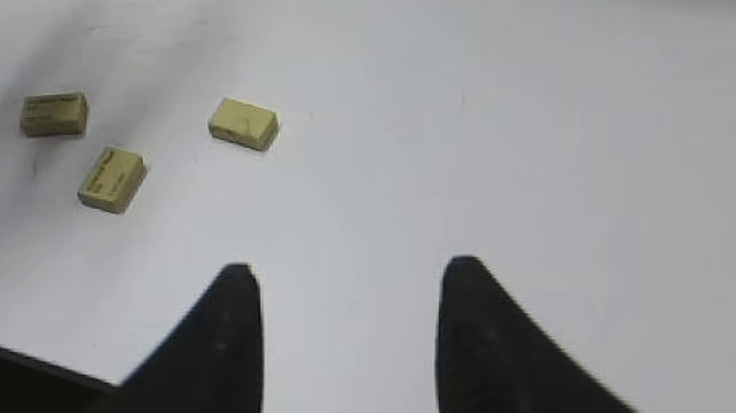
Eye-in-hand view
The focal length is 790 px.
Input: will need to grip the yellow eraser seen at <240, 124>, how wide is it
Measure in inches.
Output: 0.9
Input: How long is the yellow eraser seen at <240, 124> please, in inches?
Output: 1.4
